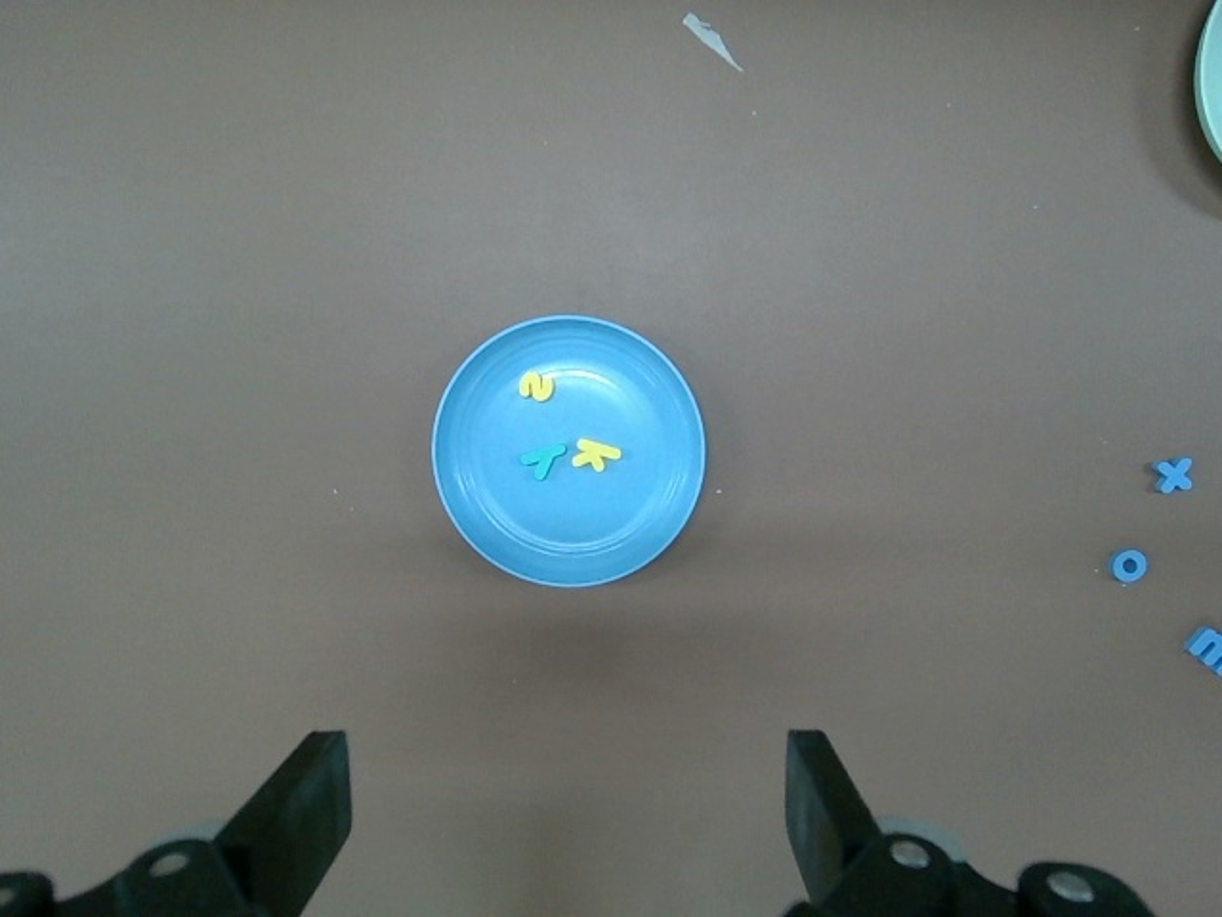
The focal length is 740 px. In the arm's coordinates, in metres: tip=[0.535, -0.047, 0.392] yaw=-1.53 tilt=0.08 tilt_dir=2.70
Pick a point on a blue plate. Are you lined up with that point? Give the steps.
Blue plate: pixel (575, 537)
Where the gripper would land: (622, 466)
Offset right in the picture ≈ -0.036 m
Offset up in the picture ≈ -0.053 m
Picture right, in the arm's axes = (cos(yaw), sin(yaw)) = (cos(-1.53), sin(-1.53)) = (0.041, -0.999)
Picture up, in the arm's axes = (-sin(yaw), cos(yaw)) = (0.999, 0.041)
Move = offset right × picture right + offset up × picture up = -0.036 × (0.041, -0.999) + (-0.053) × (0.999, 0.041) = (-0.054, 0.034) m
Target = tip + move = (0.535, -0.047) + (-0.054, 0.034) = (0.481, -0.013) m
Length of the move = √((-0.054)² + 0.034²) = 0.064 m
Lined up (within 0.02 m)? 0.064 ≥ 0.02, so no
